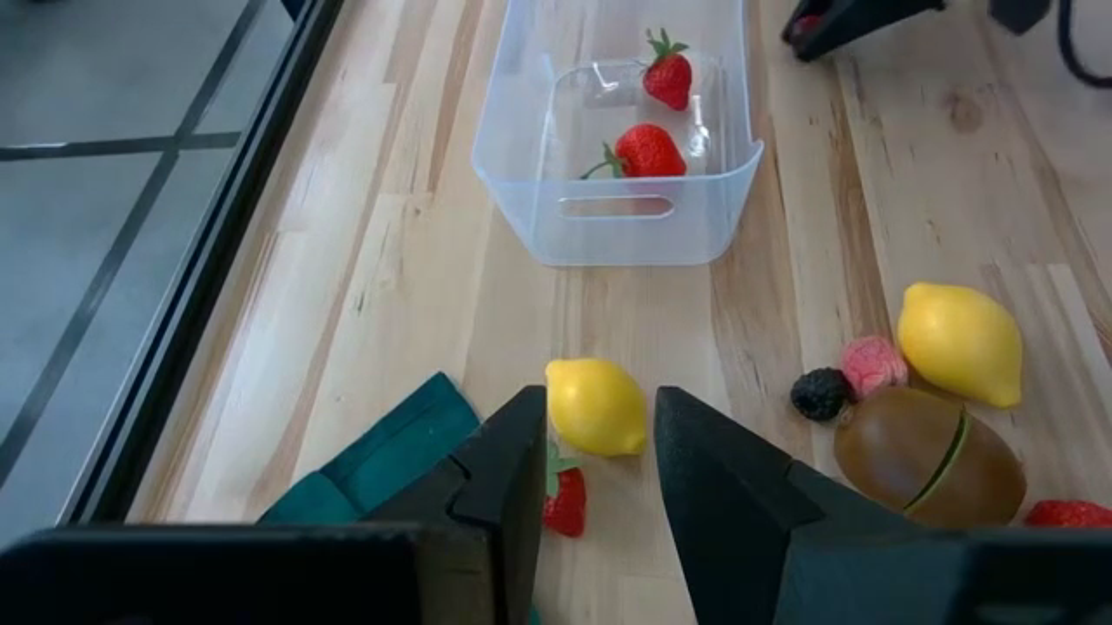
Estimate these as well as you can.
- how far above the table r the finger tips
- 173 mm
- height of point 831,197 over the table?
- 0 mm
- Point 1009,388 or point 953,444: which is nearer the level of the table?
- point 1009,388
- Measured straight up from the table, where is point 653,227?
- 33 mm
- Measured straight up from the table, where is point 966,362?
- 29 mm
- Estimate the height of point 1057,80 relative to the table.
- 0 mm
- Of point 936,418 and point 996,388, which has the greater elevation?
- point 936,418
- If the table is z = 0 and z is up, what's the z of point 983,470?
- 40 mm
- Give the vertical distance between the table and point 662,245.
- 16 mm
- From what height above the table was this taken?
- 279 mm
